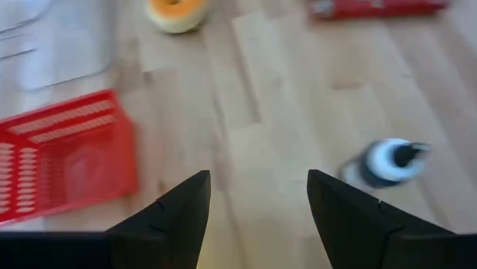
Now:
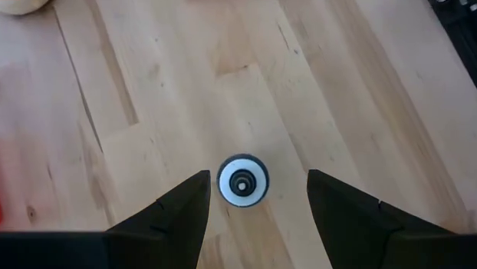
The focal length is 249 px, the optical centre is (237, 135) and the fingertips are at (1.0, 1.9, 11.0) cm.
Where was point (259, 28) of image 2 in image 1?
[371, 54]
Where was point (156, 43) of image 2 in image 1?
[281, 61]
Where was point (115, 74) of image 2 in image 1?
[245, 82]
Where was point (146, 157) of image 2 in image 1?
[265, 152]
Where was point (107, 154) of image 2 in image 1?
[232, 145]
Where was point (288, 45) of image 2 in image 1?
[398, 70]
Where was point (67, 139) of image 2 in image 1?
[199, 129]
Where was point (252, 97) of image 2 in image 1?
[365, 111]
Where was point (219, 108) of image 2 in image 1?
[334, 118]
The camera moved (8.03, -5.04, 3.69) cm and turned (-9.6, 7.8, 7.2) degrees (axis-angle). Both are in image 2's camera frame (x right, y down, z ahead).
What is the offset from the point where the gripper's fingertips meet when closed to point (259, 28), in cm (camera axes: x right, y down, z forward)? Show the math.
Same point in image 1: (371, 54)
Lens distortion: small
Without the rotation = (371, 54) rotated by (9.6, -7.8, -7.2) degrees = (325, -3)
Disparity in x = 325 − 259 = 66 px
Pixels from centre = 325 − 237 = 88 px
Depth = (focal length × move right − pixels from centre × move ahead) / disparity = (249 × 8.03 − 88 × 3.69) / 66 = (1999.47 − 324.72) / 66 = 1674.75 / 66 = 25.4 cm
Right of the camera = (x − centre x) × depth / focal length = (259 − 237) × 25.4 / 249 = 2.2 cm
Down from the camera = (y − centre y) × depth / focal length = (28 − 135) × 25.4 / 249 = -10.9 cm
From the fingertips = (right, down, depth) − fingertips = (2.2, -10.9, 25.4) − (1.0, 1.9, 11.0) = (1.2, -12.8, 14.4) cm
Between the fingers? no
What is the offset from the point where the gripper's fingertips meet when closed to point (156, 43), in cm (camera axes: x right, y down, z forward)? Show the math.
Same point in image 1: (281, 61)
Lens distortion: small
Without the rotation = (281, 61) rotated by (9.6, -7.8, -7.2) degrees = (236, 11)
Disparity in x = 236 − 156 = 80 px
Pixels from centre = 236 − 237 = -1 px
Depth = (focal length × move right − pixels from centre × move ahead) / disparity = (249 × 8.03 − (-1) × 3.69) / 80 = (1999.47 − (-3.69)) / 80 = 2003.16 / 80 = 25.0 cm
Right of the camera = (x − centre x) × depth / focal length = (156 − 237) × 25.0 / 249 = -8.1 cm
Down from the camera = (y − centre y) × depth / focal length = (43 − 135) × 25.0 / 249 = -9.2 cm
From the fingertips = (right, down, depth) − fingertips = (-8.1, -9.2, 25.0) − (1.0, 1.9, 11.0) = (-9.1, -11.1, 14.0) cm
Between the fingers? no
